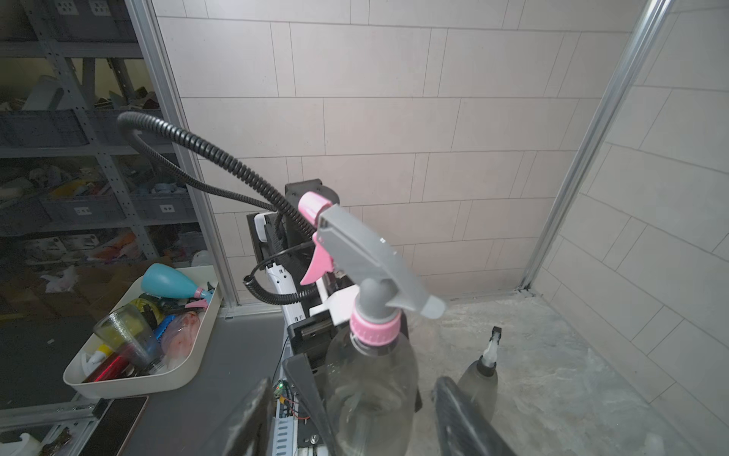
How far does the spot at pixel [254, 32] lie from the point of view of this shot (centimetres)? I'd say 50.3 centimeters.
depth from camera for the spot at pixel [469, 86]
(in centimetres) Roughly 59.9 centimeters.
Give me the range from the camera to the spot at pixel [430, 19]. (in centimetres) The depth is 52.6 centimeters.
